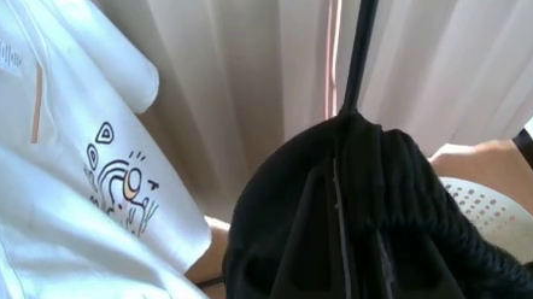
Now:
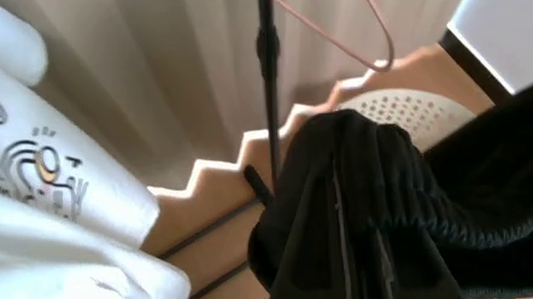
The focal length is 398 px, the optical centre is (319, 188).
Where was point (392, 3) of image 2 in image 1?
[470, 94]
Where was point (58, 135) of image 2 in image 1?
[147, 160]
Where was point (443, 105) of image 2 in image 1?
[506, 205]
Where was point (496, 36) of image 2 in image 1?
out of view
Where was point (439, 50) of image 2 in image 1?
[512, 147]
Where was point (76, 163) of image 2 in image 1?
[154, 186]
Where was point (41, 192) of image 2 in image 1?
[120, 206]
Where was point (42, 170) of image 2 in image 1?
[126, 188]
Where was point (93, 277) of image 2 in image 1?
[145, 295]
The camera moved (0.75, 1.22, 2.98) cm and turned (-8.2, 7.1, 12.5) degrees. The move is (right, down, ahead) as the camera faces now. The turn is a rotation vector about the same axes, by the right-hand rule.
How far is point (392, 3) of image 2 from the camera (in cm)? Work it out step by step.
Match in image 1: (470, 94)
Lens distortion: small
Without the rotation = (470, 94) rotated by (8.2, -7.1, -12.5) degrees = (392, 10)
Parallax in y = 10 − 3 = 7 px, too small to triangulate
Depth ≈ 118.0 cm
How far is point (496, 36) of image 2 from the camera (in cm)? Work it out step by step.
Match in image 1: out of view, so can't triangulate
Depth ≈ 140.9 cm
